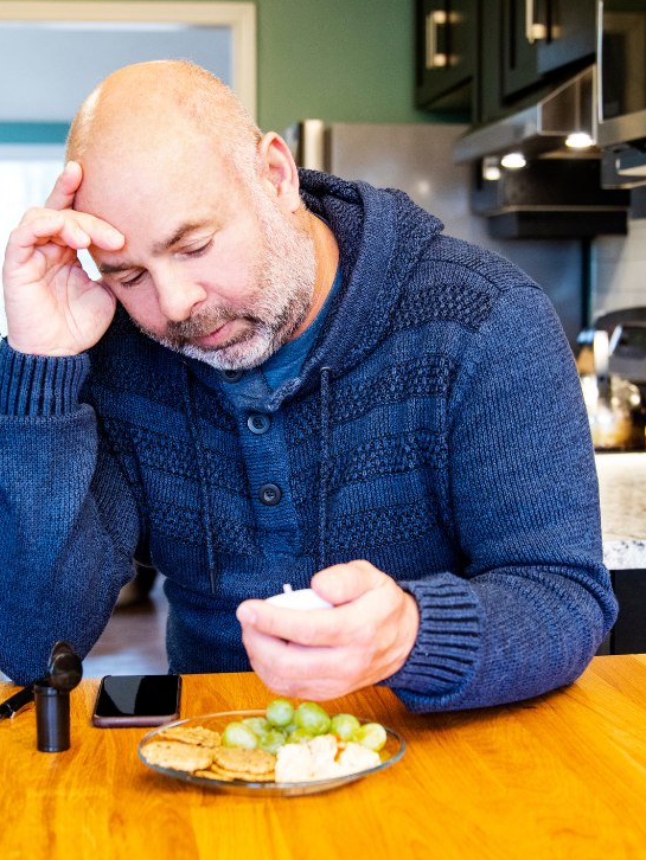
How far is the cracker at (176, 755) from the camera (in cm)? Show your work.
Edge pixels: (140, 749), (212, 762)
True size: about 5.7 cm
Size in pixels = sqrt((212 - 140)^2 + (762 - 749)^2) = 73 px
Focal length: about 1370 px
Distance = focal length * true size / size in pixels = 1370 * 5.7 / 73 = 107.0 cm
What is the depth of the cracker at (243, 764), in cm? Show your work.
Edge pixels: (213, 760), (275, 767)
True size: about 4.7 cm
Size in pixels = sqrt((275 - 213)^2 + (767 - 760)^2) = 62 px
Distance = focal length * true size / size in pixels = 1370 * 4.7 / 62 = 103.9 cm
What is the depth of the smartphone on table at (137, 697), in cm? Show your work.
Edge pixels: (95, 701), (180, 700)
True size: about 7.7 cm
Size in pixels = sqrt((180 - 95)^2 + (701 - 700)^2) = 85 px
Distance = focal length * true size / size in pixels = 1370 * 7.7 / 85 = 124.1 cm
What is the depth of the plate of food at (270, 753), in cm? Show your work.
Edge pixels: (144, 734), (401, 758)
True size: about 20.1 cm
Size in pixels = sqrt((401 - 144)^2 + (758 - 734)^2) = 258 px
Distance = focal length * true size / size in pixels = 1370 * 20.1 / 258 = 106.7 cm
